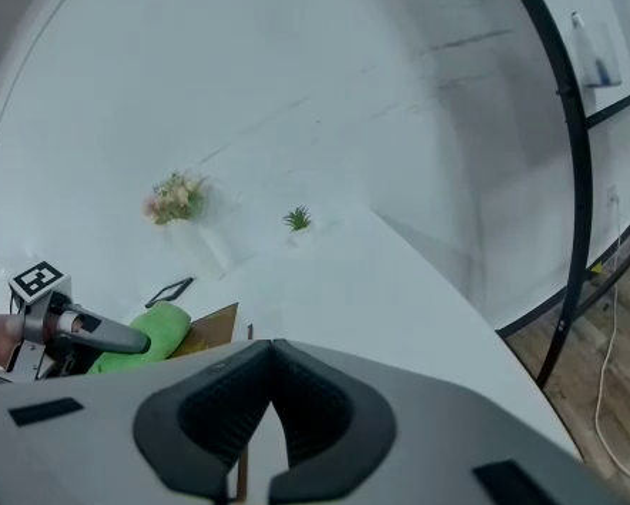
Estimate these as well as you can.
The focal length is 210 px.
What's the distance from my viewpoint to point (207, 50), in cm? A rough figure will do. Around 38 cm.
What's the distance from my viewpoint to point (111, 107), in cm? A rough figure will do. Around 40 cm.
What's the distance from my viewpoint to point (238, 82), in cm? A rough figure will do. Around 42 cm.
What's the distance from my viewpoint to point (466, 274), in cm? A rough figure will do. Around 65 cm.
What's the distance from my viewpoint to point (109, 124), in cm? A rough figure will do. Around 43 cm.
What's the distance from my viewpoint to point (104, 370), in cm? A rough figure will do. Around 14 cm.
